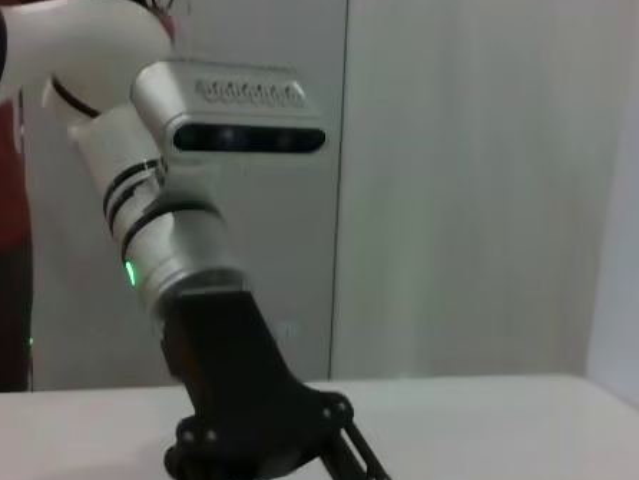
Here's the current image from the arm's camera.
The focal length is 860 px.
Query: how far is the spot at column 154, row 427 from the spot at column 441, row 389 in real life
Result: 26.6 cm
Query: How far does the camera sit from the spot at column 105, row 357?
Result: 197.1 cm
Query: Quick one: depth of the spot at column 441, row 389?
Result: 78.9 cm
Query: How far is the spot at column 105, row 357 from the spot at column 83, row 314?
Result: 11.1 cm
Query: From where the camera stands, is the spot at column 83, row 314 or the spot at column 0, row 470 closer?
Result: the spot at column 0, row 470
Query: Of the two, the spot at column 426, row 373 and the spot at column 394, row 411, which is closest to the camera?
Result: the spot at column 394, row 411
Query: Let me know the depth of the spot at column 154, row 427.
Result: 67.7 cm
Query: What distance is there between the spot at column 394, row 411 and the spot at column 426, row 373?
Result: 78.7 cm
